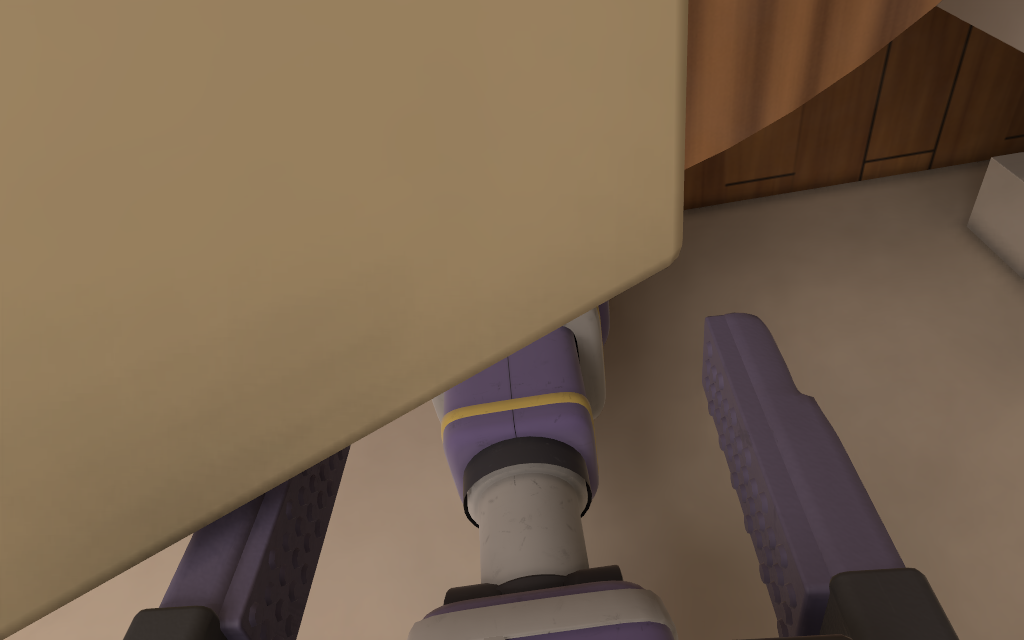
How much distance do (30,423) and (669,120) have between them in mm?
87

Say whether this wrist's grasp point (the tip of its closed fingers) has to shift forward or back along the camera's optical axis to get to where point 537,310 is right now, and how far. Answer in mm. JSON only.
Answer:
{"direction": "back", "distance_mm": 28}

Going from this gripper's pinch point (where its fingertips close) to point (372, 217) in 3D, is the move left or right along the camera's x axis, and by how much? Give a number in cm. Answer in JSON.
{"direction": "left", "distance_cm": 1.8}

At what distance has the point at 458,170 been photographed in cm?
8.1

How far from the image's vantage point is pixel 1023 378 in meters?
0.950

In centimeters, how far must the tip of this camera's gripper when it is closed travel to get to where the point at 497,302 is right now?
3.6

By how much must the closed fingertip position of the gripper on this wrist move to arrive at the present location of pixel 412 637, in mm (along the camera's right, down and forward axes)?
(-72, 216, 343)

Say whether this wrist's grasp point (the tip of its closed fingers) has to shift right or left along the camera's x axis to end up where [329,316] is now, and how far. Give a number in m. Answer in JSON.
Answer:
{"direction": "left", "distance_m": 0.024}

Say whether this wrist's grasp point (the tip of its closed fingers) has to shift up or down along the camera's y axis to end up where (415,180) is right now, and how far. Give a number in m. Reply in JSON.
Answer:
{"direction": "up", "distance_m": 0.026}

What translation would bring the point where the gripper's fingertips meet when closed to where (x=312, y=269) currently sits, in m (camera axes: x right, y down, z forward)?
(-0.025, -0.015, -0.053)

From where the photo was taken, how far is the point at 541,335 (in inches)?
4.18

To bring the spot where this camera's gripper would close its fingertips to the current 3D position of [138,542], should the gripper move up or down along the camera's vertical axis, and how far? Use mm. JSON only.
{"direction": "down", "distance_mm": 19}

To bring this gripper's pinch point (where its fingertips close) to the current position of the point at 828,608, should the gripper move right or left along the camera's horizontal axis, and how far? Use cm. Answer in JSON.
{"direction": "right", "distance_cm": 3.6}

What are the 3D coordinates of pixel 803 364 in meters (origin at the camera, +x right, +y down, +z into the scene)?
(0.450, 0.069, 1.029)

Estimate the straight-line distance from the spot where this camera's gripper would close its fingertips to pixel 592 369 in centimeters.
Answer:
61.9

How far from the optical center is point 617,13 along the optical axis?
8.2 cm

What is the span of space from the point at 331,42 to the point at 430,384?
0.160 ft

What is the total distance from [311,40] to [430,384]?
0.162 ft

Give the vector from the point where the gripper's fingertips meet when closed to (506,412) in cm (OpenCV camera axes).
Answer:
(-0.7, 7.6, 48.5)

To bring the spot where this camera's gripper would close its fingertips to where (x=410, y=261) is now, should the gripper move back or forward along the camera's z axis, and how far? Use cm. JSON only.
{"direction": "back", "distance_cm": 4.6}
